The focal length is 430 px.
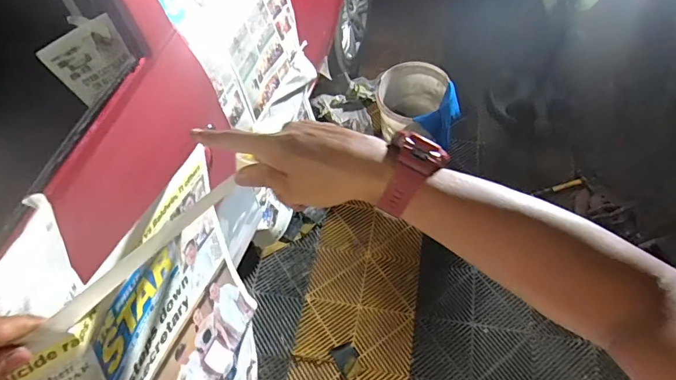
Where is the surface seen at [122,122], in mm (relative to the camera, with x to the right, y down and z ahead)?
(-372, -118, 768)

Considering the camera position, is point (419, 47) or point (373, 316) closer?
point (373, 316)

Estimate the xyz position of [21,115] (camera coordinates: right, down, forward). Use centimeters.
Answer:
(-77.0, -18.3, 109.2)

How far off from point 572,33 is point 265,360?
164.9 centimetres

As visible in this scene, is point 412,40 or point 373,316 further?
point 412,40

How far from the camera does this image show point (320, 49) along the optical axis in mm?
1613

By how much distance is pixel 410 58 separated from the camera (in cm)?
221.8

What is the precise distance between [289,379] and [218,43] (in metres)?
1.079

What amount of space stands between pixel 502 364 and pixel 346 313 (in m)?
0.546

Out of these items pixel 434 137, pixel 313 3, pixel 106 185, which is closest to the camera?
pixel 106 185

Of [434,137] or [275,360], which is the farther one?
[434,137]

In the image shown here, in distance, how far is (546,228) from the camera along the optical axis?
0.329m

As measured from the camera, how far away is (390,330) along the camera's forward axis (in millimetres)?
1522

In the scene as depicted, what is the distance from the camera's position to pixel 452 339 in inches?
58.54

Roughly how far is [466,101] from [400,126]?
0.628 metres

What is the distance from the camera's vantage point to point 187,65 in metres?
0.852

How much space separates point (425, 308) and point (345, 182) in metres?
1.286

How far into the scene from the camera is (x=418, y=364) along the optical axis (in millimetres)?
1463

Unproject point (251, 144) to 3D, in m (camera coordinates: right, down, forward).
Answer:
(-0.077, -0.042, 0.396)

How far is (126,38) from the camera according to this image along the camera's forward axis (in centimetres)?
78.1

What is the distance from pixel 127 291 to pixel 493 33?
1902 mm

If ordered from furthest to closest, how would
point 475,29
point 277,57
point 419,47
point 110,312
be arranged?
point 419,47 > point 475,29 > point 277,57 > point 110,312

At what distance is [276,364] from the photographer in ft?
4.888
